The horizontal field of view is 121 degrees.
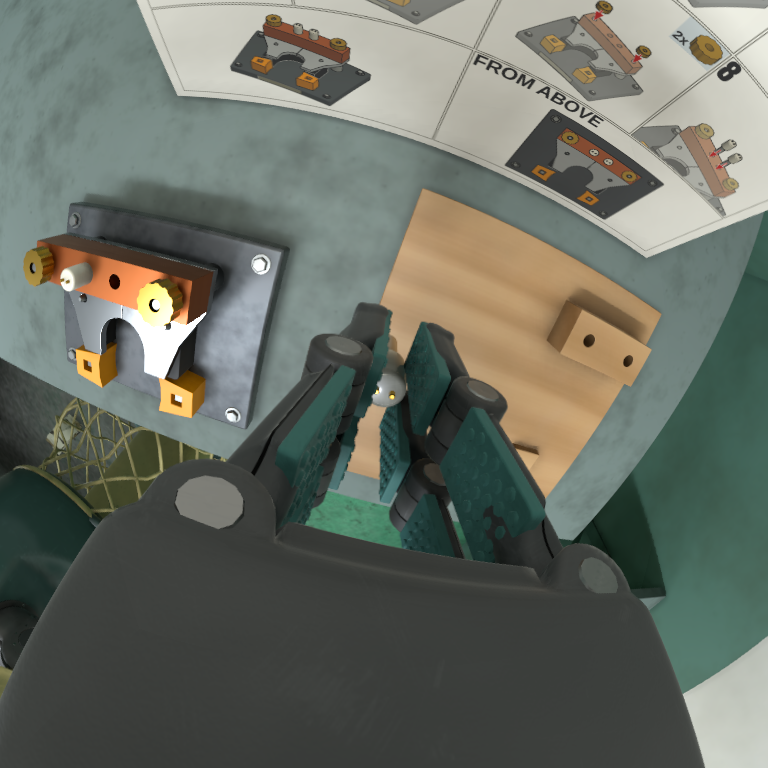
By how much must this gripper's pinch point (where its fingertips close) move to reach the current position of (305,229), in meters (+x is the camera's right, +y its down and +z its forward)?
(-0.060, -0.122, 0.127)

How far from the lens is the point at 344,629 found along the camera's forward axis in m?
0.027

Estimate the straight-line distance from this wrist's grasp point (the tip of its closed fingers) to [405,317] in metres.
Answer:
0.167

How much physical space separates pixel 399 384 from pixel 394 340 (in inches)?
1.65

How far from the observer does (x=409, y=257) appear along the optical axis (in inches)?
10.35

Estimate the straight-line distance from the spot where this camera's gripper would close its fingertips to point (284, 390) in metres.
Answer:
0.213

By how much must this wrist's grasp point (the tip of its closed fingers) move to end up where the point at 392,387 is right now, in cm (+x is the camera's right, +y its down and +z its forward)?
(0.3, -0.2, 0.1)

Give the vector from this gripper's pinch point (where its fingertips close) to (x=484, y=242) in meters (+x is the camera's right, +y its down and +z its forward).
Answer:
(0.077, -0.111, 0.127)

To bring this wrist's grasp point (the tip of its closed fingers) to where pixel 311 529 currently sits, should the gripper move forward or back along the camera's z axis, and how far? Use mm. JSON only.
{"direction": "back", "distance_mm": 86}

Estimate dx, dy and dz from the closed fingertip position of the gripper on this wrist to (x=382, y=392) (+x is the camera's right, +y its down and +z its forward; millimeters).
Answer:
(-1, 0, 2)

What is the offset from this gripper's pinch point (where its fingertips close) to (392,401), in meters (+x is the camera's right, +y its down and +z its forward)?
(0.003, 0.003, 0.004)

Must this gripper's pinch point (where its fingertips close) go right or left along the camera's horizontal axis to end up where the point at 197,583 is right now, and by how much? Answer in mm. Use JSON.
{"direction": "left", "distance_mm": 17}

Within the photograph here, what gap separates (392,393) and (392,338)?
0.045 m

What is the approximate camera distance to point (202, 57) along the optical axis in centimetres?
15.2

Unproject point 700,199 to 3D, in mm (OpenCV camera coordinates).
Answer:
(212, -123, 154)

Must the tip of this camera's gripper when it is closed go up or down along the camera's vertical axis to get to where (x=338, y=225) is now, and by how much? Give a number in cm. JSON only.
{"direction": "up", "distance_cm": 12.3}

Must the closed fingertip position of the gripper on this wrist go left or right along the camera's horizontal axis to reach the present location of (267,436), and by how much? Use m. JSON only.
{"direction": "left", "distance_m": 0.019}

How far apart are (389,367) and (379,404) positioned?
0.014 meters

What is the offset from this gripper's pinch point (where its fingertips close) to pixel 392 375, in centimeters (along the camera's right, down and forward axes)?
(0.3, -0.6, -0.1)

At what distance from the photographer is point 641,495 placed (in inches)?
30.98
